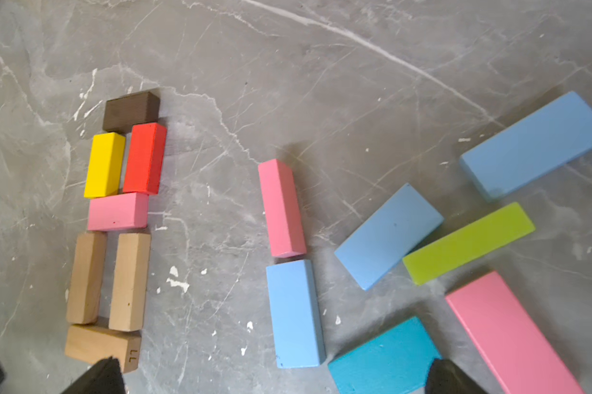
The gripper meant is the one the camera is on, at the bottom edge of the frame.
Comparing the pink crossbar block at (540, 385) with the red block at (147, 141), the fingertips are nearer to the pink crossbar block.
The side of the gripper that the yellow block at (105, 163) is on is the left.
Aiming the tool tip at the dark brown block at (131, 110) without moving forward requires 13.3 centimeters to the left and 1.5 centimeters up.
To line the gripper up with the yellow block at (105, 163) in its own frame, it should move 15.8 centimeters to the left and 2.8 centimeters down.
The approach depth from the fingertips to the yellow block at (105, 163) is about 22.7 centimeters.
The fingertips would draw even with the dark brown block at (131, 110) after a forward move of 24.8 centimeters.
